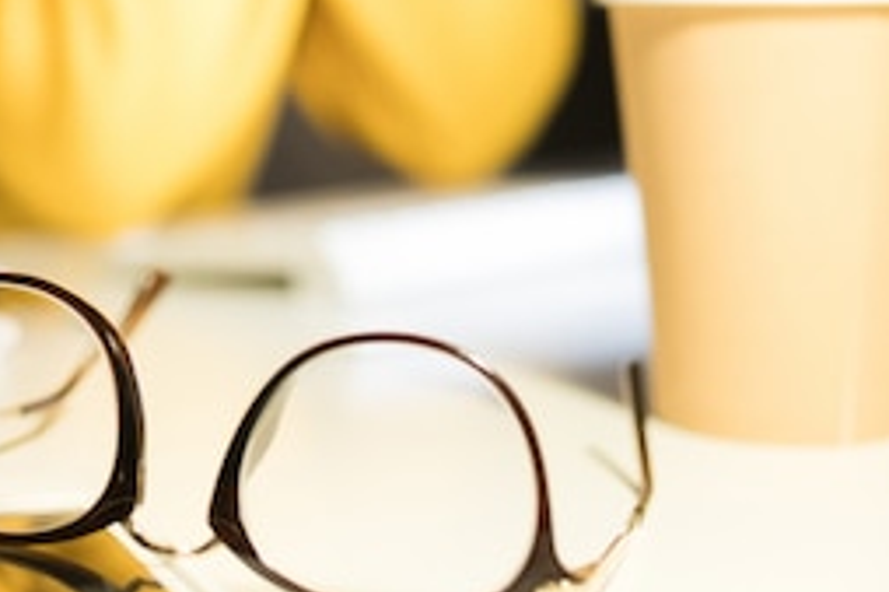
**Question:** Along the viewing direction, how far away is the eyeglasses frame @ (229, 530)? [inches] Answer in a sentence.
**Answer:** In this image, the depth of the eyeglasses frame @ (229, 530) is roughly 22.6 in.

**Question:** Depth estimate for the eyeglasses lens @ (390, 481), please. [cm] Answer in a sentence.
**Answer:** The distance between the lens and the eyeglasses lens @ (390, 481) is 63.5 cm.

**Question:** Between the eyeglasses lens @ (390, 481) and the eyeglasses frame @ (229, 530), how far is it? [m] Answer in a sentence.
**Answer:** The straight-line distance between the eyeglasses frame @ (229, 530) and the eyeglasses lens @ (390, 481) is 0.069 m.

